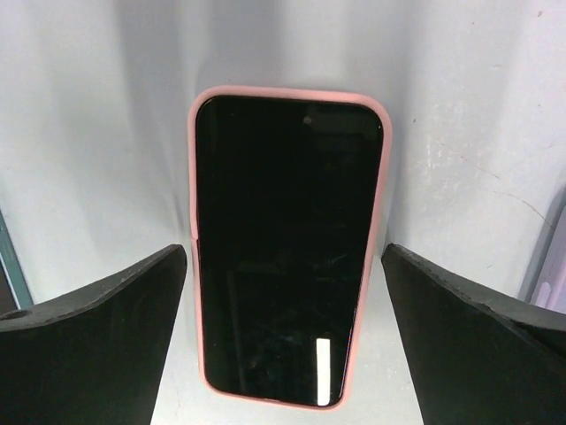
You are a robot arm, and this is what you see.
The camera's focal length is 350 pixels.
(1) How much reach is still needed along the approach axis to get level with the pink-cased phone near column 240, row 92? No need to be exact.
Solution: ~0.04 meters
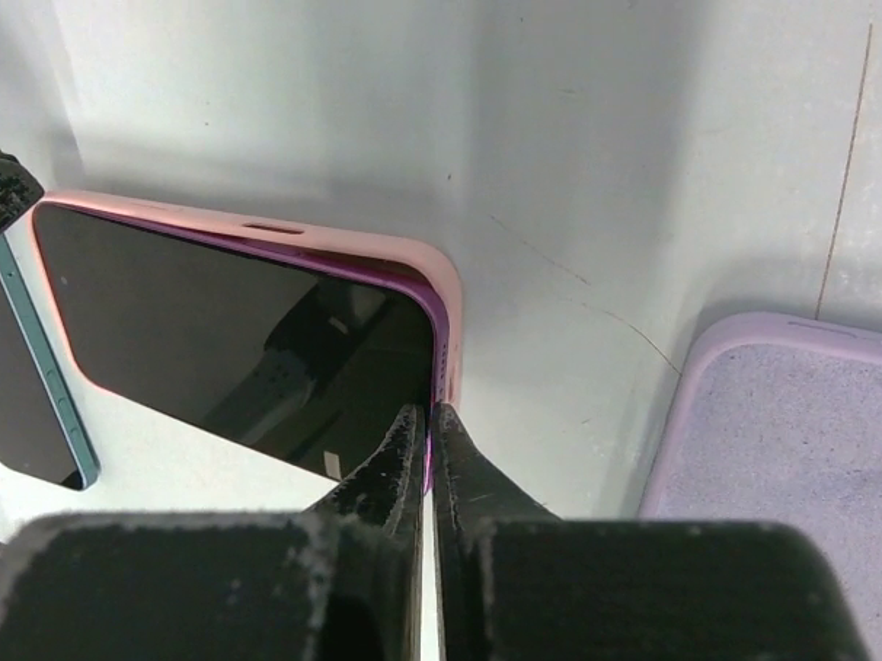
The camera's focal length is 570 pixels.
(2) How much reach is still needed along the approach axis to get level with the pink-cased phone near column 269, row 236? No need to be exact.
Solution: ~0.04 meters
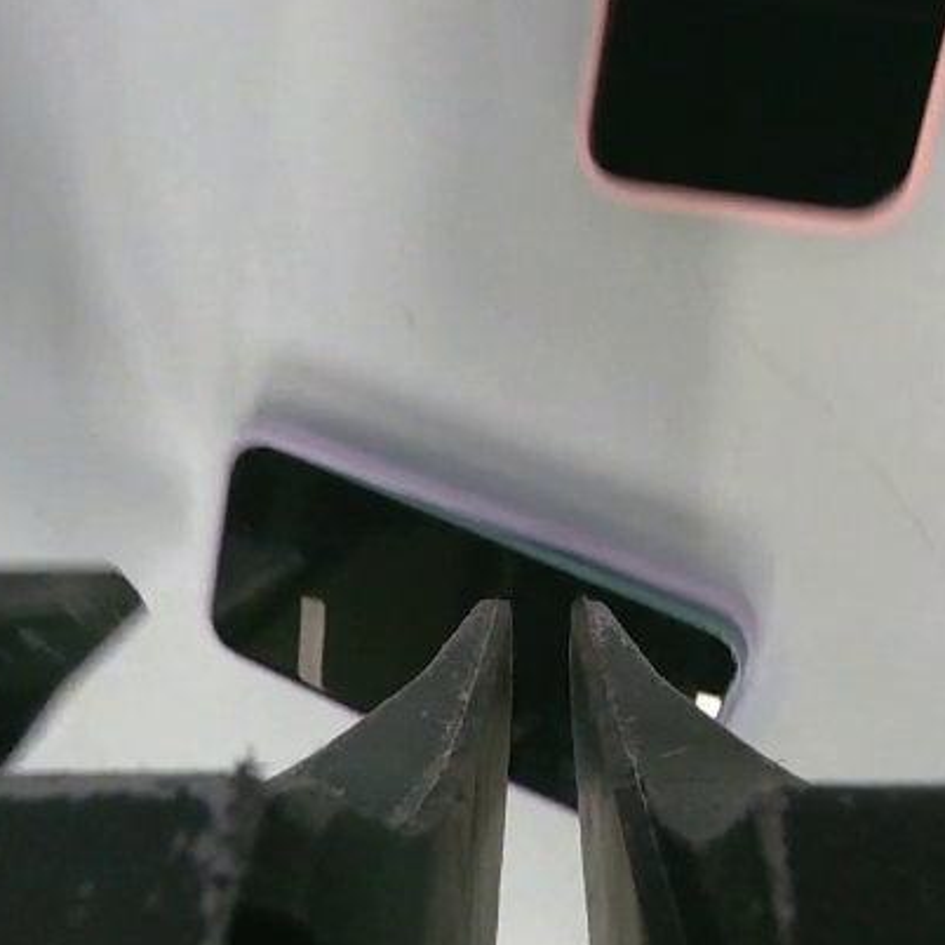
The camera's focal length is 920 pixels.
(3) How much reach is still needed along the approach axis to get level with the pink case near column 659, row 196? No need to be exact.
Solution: ~0.10 meters
